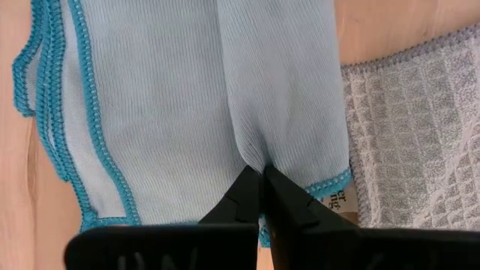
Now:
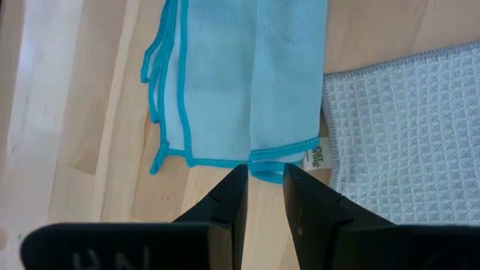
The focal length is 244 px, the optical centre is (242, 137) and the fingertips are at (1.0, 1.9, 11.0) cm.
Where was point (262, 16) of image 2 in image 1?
out of view
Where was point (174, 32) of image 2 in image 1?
[62, 22]
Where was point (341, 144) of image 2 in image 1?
[370, 176]
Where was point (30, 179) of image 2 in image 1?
out of view
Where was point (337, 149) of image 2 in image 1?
[365, 186]
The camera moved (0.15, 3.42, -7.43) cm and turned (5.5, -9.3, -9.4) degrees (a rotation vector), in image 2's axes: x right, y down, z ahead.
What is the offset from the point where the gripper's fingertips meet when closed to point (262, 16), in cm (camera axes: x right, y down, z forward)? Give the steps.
Match in image 1: out of view, so can't triangulate
Depth ~ 18.0 cm
Right of the camera = (x - centre x) * depth / focal length = (262 - 242) * 18.0 / 244 = 1.5 cm
Down from the camera = (y - centre y) * depth / focal length = (16 - 137) * 18.0 / 244 = -8.9 cm
From the fingertips = (right, down, depth) - fingertips = (1.5, -8.9, 18.0) - (1.0, 1.9, 11.0) = (0.5, -10.8, 7.0) cm
Is that point where the fingertips would close? no
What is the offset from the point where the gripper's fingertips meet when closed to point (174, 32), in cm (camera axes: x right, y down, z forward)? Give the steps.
Match in image 1: (62, 22)
Lens distortion: small
Corrected for the turn = (62, 22) rotated by (-5.5, 9.3, 9.4) degrees = (139, 37)
Parallax in x = 139 - 174 = -35 px
Pixels from centre = 139 - 242 = -103 px
Depth = (focal length * move right - pixels from centre * move ahead) / parallax = (244 * 0.15 - (-103) * (-7.43)) / (-35) = (36.6 - 765.29) / (-35) = -728.69 / (-35) = 20.8 cm
Right of the camera = (x - centre x) * depth / focal length = (174 - 242) * 20.8 / 244 = -5.8 cm
Down from the camera = (y - centre y) * depth / focal length = (32 - 137) * 20.8 / 244 = -9.0 cm
From the fingertips = (right, down, depth) - fingertips = (-5.8, -9.0, 20.8) - (1.0, 1.9, 11.0) = (-6.8, -10.9, 9.8) cm
Is that point where the fingertips would close? no
